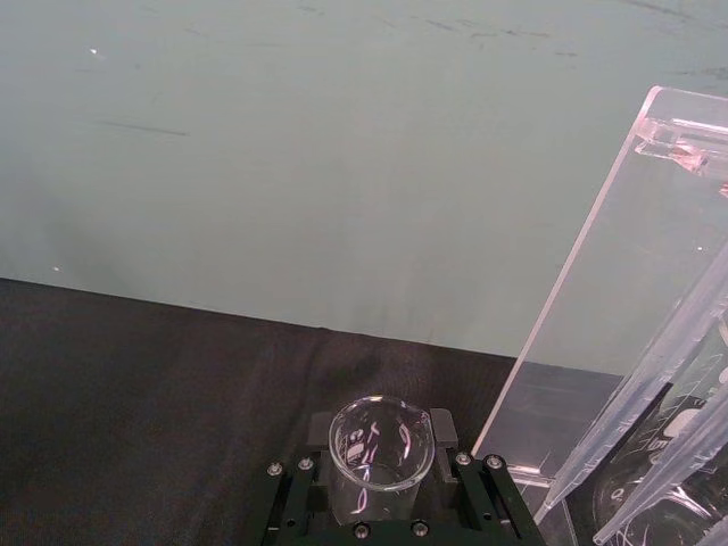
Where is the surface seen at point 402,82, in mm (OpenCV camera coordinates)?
(47, -227, 528)

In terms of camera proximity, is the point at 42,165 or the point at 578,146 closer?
the point at 578,146

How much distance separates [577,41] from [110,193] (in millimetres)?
643

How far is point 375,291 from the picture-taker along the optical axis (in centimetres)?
73.0

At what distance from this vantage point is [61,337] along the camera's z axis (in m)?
0.258

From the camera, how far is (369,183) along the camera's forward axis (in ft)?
2.009

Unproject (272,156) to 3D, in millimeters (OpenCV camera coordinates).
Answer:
(-121, -159, 602)

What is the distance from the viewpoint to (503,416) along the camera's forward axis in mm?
214

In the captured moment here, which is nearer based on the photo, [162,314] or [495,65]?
[162,314]

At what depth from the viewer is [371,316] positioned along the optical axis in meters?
0.766

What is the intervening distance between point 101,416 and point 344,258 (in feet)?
1.619

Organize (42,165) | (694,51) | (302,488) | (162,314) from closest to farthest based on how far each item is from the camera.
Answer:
(302,488), (162,314), (694,51), (42,165)

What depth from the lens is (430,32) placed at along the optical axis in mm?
494

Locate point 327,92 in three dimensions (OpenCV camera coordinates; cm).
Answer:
(-4.3, -22.2, 54.5)

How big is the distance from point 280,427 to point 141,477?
67mm

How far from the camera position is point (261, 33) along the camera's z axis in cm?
51.3

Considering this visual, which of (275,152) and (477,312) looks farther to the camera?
(477,312)

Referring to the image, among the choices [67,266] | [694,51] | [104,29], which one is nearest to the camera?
[694,51]

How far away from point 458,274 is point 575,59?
12.66 inches

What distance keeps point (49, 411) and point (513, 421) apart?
22.8cm

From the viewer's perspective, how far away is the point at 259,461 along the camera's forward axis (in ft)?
0.716

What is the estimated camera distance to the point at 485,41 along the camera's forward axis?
493 millimetres

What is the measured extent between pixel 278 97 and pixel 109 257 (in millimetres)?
405
